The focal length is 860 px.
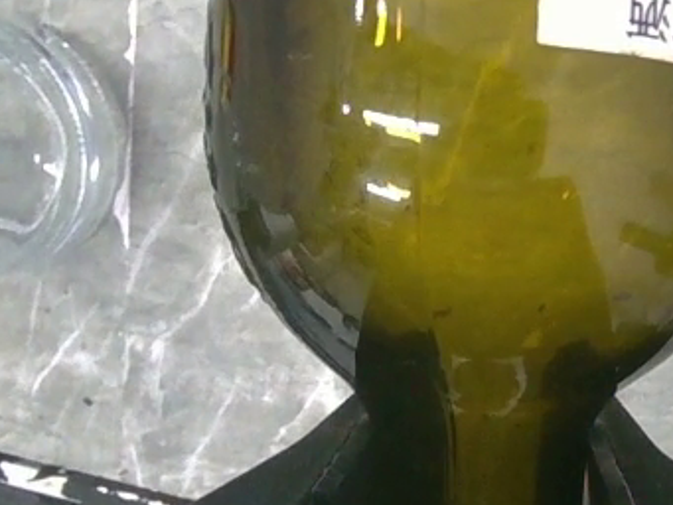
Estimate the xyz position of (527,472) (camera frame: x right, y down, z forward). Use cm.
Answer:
(2.5, 2.8, 10.7)

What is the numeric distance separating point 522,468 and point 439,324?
0.023m

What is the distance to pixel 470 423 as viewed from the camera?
0.105 m

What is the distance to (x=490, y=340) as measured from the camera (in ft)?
0.327

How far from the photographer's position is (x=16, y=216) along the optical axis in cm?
35.5

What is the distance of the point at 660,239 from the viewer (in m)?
0.095

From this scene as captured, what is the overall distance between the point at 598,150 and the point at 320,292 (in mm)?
38

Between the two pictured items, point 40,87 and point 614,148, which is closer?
point 614,148

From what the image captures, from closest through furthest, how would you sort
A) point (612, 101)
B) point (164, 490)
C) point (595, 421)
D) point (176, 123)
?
point (612, 101)
point (595, 421)
point (176, 123)
point (164, 490)

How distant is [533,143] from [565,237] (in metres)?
0.011

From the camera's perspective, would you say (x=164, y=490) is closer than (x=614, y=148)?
No

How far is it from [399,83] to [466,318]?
0.028m

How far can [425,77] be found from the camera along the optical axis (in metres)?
0.093

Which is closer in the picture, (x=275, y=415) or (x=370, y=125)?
(x=370, y=125)

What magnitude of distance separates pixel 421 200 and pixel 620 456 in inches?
1.51

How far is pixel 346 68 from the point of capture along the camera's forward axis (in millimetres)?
98

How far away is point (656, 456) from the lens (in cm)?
9.7

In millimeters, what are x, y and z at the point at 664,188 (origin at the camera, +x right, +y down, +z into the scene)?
(37, -8, 94)

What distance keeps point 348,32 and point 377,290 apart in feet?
0.096

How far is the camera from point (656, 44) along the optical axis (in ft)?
0.295

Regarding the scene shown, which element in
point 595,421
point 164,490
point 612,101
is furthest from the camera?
point 164,490

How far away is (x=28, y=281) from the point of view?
36.8cm

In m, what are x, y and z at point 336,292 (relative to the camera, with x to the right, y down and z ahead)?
(0.000, 0.005, 0.105)
